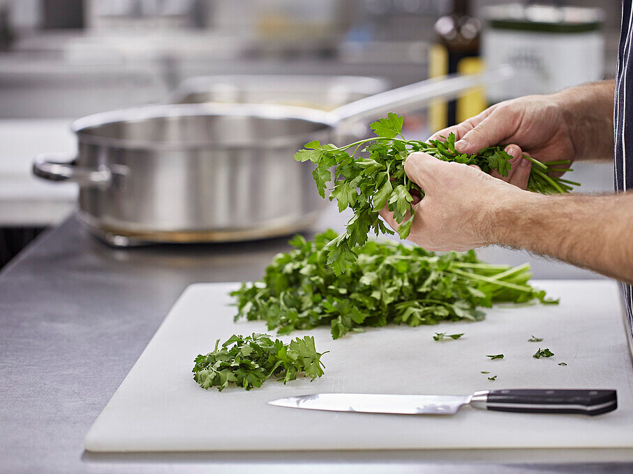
<question>How far is the blurred saucepan from where the picture was taken? No need to be exact.</question>
<answer>The camera sees the blurred saucepan at a depth of 1281 millimetres.</answer>
<question>Which is closest to the camera between the white cutting board and the pot rim?</question>
<answer>In this photo, of the white cutting board and the pot rim, the one closer to the camera is the white cutting board.</answer>
<question>What is the real-world size of the pot rim at its longest? No need to be exact.</question>
<answer>Lengthwise, the pot rim comes in at around 297 millimetres.</answer>
<question>Longest side of the kitchen knife — how long? No need to be exact.</question>
<answer>The longest measurement of the kitchen knife is around 245 millimetres.</answer>
